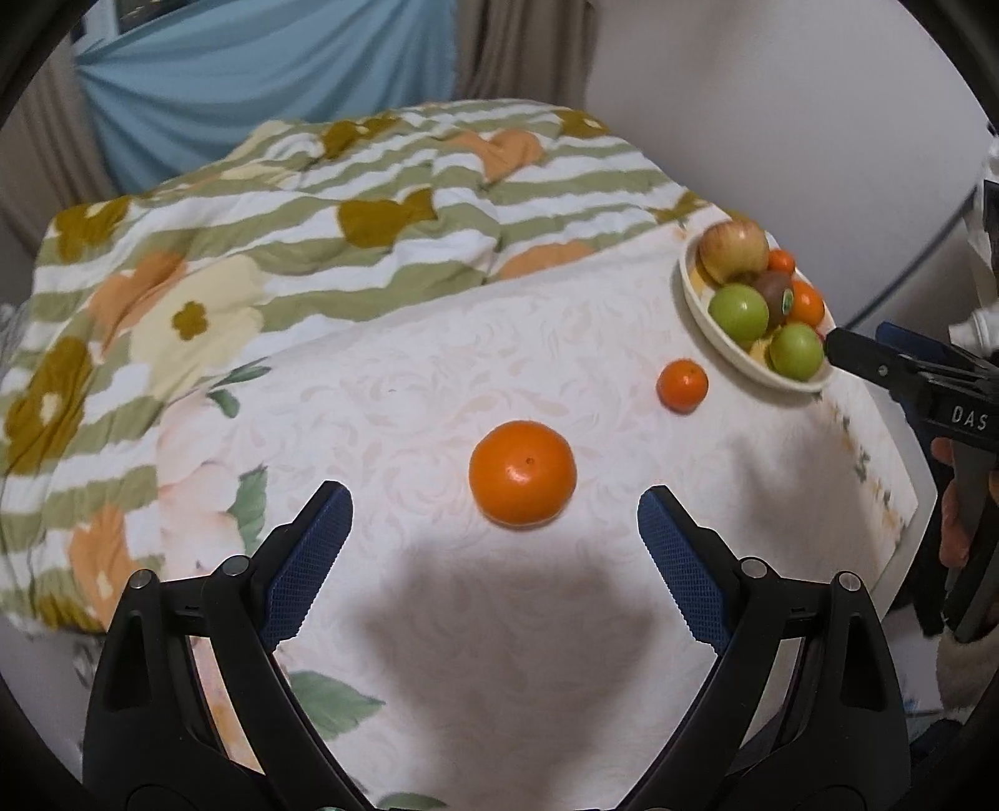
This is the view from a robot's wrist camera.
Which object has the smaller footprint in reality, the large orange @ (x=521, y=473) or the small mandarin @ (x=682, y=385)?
The small mandarin
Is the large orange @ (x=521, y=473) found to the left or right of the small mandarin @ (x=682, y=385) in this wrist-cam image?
Left
